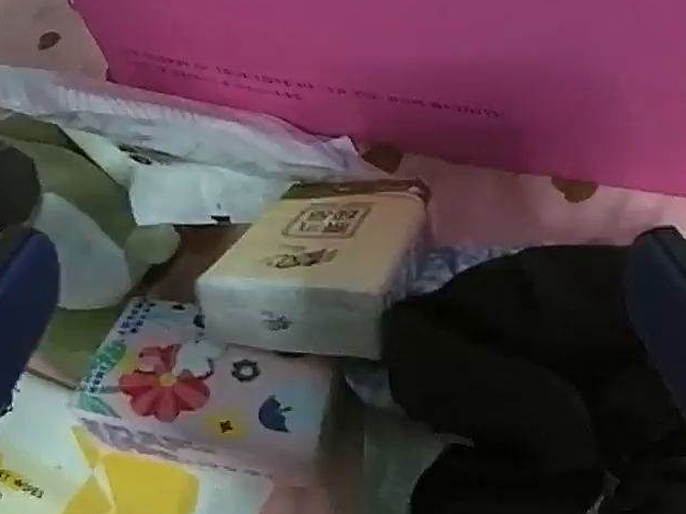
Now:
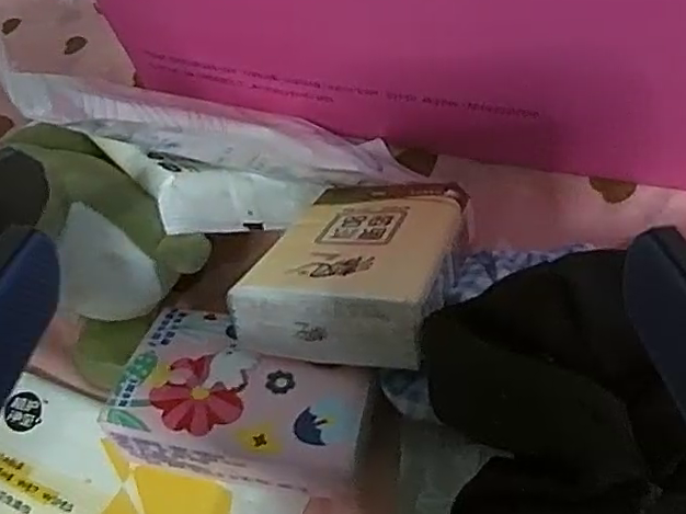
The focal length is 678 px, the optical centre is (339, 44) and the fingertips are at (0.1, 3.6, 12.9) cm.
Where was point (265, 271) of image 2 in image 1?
[232, 262]
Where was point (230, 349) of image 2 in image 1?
[198, 337]
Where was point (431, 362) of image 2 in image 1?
[392, 352]
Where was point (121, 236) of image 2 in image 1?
[93, 227]
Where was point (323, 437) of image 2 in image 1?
[288, 424]
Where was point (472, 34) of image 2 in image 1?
[438, 39]
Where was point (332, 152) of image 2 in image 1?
[300, 148]
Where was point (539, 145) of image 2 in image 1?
[503, 145]
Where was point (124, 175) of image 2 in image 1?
[96, 168]
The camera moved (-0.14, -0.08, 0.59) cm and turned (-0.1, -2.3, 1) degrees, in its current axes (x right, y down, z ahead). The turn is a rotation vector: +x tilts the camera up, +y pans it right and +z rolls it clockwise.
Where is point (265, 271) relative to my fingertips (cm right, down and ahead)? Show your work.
Same point in image 1: (232, 262)
Lens distortion: too large to triangulate
Depth: about 18.1 cm
Right of the camera: about -2.0 cm
Down from the camera: about 6.3 cm
Offset = (right, down, depth) - fingertips = (-2.0, 6.3, 18.1) - (0.1, 3.6, 12.9) = (-2.1, 2.7, 5.2) cm
Would closing now pinch that exact spot? no
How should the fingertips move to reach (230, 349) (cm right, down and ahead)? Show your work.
Same point in image 1: (198, 337)
Lens distortion: large, but it has little effect on this depth
Without the rotation = (198, 337) rotated by (0.1, 2.3, -1) degrees = (231, 336)
Parallax in y = 336 - 349 = -13 px
Pixels from centre = 336 - 44 = 292 px
Depth = (focal length * move down - pixels from centre * move ahead) / parallax = (678 * (-0.08) - 292 * 0.59) / (-13) = (-54.24 - 172.28) / (-13) = -226.52 / (-13) = 17.4 cm
Right of the camera: about -3.0 cm
Down from the camera: about 8.5 cm
Offset = (right, down, depth) - fingertips = (-3.0, 8.5, 17.4) - (0.1, 3.6, 12.9) = (-3.1, 4.9, 4.5) cm
Would closing now pinch that exact spot? no
